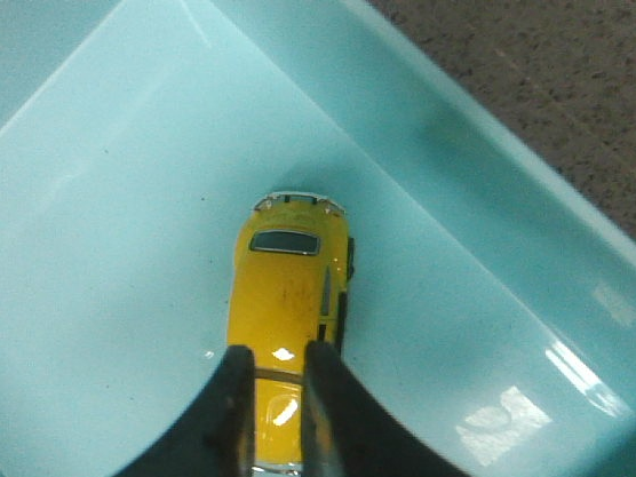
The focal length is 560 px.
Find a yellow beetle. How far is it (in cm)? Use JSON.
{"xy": [291, 315], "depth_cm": 19.5}
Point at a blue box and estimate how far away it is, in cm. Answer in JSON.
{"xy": [55, 263], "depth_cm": 26.2}
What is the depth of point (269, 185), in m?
0.245
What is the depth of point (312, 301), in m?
0.196
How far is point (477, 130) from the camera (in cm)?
15.6
